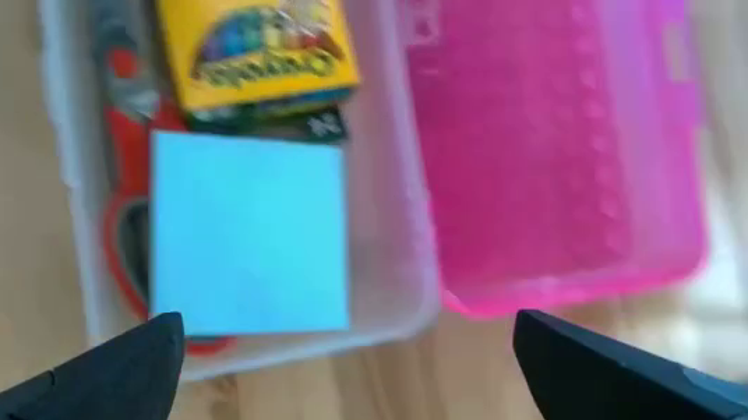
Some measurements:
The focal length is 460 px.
Tap the lid at <556, 140> on its side farthest from the plain light-blue notepad at <250, 232>. Does it scoot right or left as the camera sees it?
Answer:
left
Answer true or false: the plain light-blue notepad at <250, 232> is to the left of the lid at <556, 140>.
Answer:
true
Trimming the picture strip by strip from its top, does the plain light-blue notepad at <250, 232> survive longer than the lid at <556, 140>?
Answer:
yes
